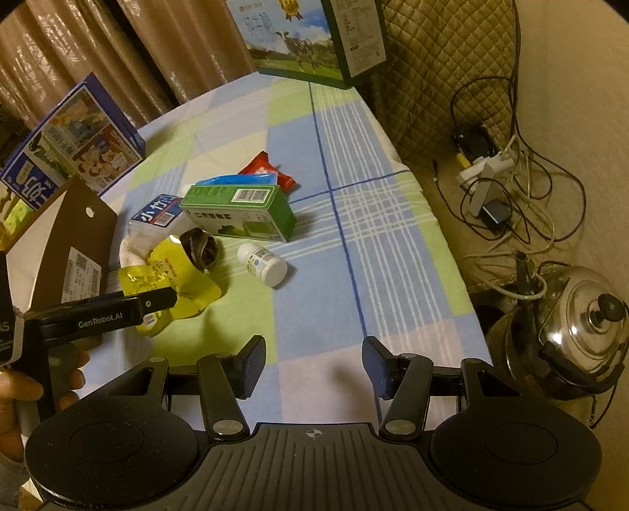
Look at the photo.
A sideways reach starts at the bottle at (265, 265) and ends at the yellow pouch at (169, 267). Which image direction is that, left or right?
left
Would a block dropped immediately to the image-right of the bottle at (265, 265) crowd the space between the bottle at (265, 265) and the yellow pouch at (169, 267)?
no
